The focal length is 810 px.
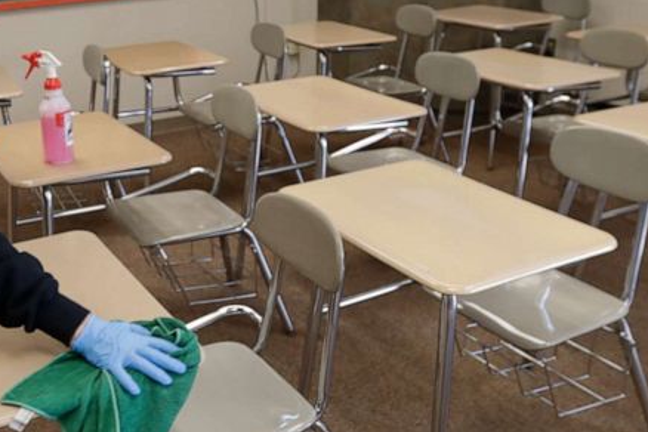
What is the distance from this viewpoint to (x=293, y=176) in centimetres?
420

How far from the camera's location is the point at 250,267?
329cm

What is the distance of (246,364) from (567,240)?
742 millimetres

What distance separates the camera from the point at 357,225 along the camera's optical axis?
182 centimetres

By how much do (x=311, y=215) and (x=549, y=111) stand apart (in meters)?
3.56

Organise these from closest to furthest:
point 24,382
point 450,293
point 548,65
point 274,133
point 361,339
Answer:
point 24,382 < point 450,293 < point 361,339 < point 548,65 < point 274,133

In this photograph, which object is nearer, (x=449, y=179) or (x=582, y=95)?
(x=449, y=179)

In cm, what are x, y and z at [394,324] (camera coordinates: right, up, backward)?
(24, -38, -287)

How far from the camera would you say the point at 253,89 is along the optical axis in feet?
10.2

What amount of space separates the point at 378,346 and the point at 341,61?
304 centimetres

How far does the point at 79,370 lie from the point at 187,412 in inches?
15.8

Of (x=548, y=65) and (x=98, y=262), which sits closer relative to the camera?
(x=98, y=262)

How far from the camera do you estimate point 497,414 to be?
7.85ft

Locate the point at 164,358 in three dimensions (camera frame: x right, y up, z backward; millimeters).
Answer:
(-247, -219, -1243)

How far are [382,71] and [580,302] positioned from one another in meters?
2.96

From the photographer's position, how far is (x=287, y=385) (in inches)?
66.7

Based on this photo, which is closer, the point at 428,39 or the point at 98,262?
the point at 98,262

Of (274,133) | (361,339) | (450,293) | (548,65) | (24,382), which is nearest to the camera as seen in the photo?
(24,382)

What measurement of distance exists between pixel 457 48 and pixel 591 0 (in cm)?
84

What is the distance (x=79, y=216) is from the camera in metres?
3.75

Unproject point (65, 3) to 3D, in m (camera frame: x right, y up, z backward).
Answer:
(-1.50, 1.23, -4.54)

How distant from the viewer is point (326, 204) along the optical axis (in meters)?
1.94

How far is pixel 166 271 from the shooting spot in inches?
112
